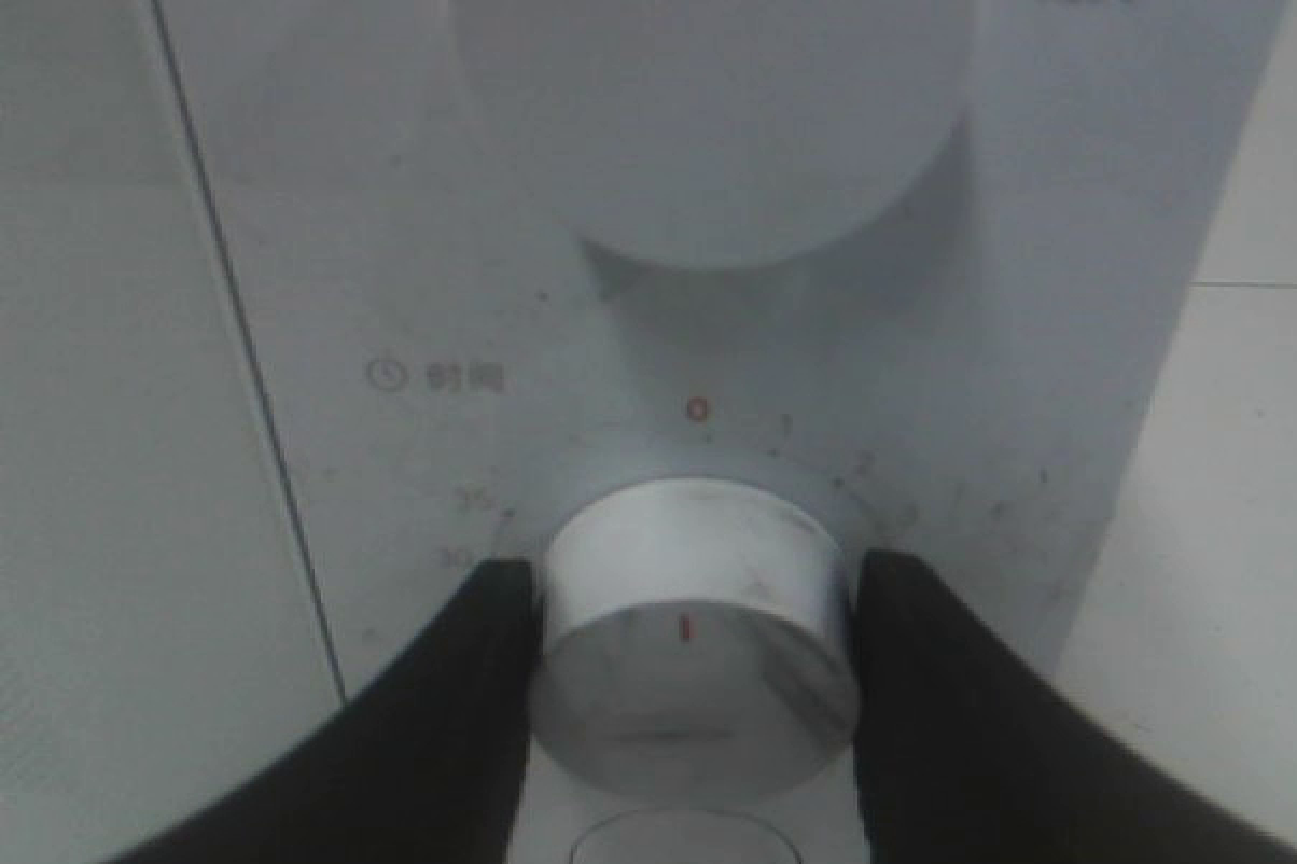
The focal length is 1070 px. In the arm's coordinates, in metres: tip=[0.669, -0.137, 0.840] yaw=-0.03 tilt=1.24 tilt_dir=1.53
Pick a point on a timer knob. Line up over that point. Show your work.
Timer knob: pixel (690, 645)
Spot straight below the gripper: (690, 634)
Error right in the image ≈ -0.001 m
Error up in the image ≈ -0.008 m
Image right, in the arm's axes = (cos(yaw), sin(yaw)) = (cos(-0.03), sin(-0.03)) = (1.000, -0.030)
Image up, in the arm's axes = (-sin(yaw), cos(yaw)) = (0.030, 1.000)
Move = error right · image right + error up · image up = -0.001 · (1.000, -0.030) + (-0.008) · (0.030, 1.000) = (-0.001, -0.008) m
Goal = tip + move = (0.669, -0.137) + (-0.001, -0.008) = (0.668, -0.145) m
Length of the move = √((-0.001)² + (-0.008)²) = 0.008 m
Lined up to begin with (within 0.02 m)? 0.008 < 0.02, so yes
